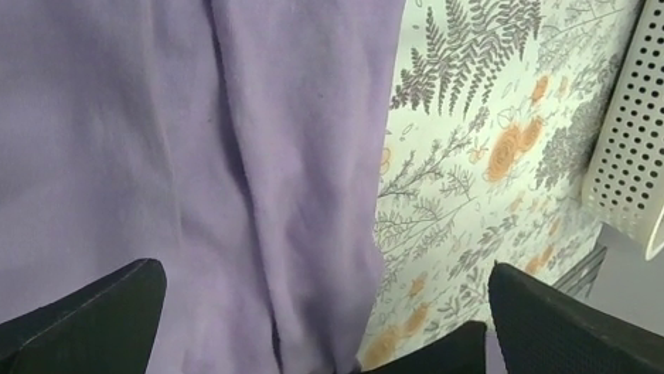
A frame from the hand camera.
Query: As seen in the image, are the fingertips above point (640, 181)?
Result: No.
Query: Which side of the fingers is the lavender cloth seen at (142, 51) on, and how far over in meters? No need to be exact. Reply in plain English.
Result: Estimate: 0.06 m left.
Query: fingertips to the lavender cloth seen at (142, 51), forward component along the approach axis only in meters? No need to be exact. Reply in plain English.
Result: Still 0.07 m.
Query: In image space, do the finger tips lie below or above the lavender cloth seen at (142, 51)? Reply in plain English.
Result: The finger tips appear below the lavender cloth seen at (142, 51) in the picture.
